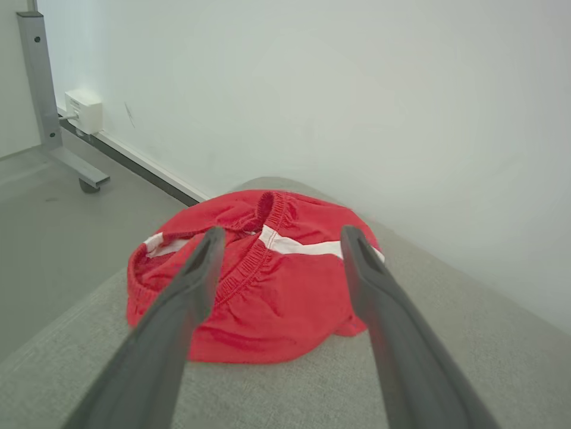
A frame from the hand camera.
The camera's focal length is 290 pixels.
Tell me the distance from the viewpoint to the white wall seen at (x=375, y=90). About 49.8 centimetres from the camera.
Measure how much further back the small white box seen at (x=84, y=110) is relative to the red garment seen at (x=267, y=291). 47.7 centimetres, approximately.
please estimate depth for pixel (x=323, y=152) Close to 57.7 centimetres.
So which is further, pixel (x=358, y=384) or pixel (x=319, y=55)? Pixel (x=319, y=55) is the farther one.
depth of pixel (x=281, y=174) Roughly 63.6 centimetres.
